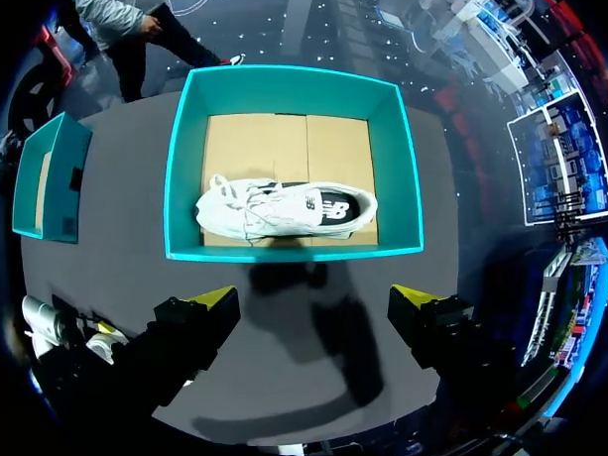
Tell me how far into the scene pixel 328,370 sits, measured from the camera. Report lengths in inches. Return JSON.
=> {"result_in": 15.6}
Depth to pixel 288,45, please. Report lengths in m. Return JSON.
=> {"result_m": 0.984}
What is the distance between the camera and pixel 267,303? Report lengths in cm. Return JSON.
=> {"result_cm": 38.3}
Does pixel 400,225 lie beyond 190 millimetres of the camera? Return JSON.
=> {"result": true}
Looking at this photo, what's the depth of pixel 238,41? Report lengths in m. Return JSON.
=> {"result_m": 0.960}
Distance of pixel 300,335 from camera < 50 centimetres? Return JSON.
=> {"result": true}
